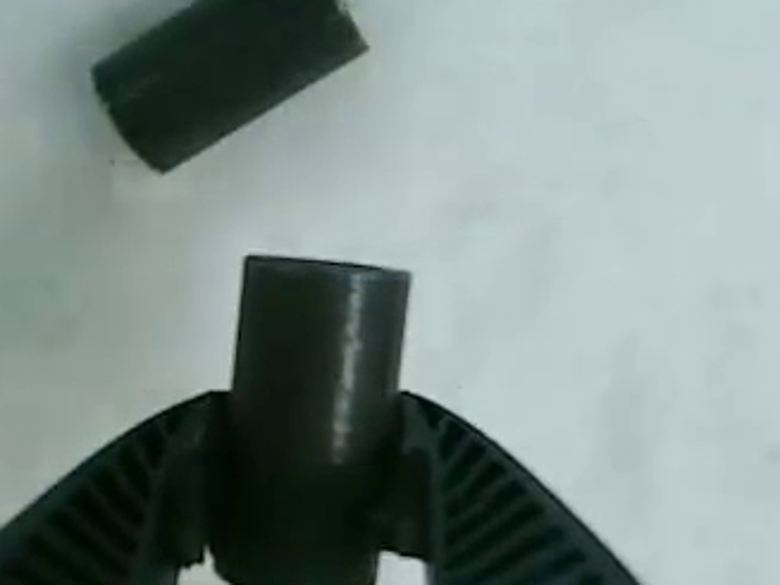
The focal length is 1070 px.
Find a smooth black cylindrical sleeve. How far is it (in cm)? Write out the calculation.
Location: (323, 333)
Edges: (230, 418), (393, 442)
Apparent size = sqrt((393 - 230)^2 + (442 - 418)^2) = 165 px
Physical size ≈ 1.9 cm
Distance from the camera = focal length * physical size / apparent size = 1070 * 1.9 / 165 = 12.3 cm
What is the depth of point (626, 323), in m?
0.157
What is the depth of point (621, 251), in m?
0.155
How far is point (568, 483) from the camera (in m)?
0.164
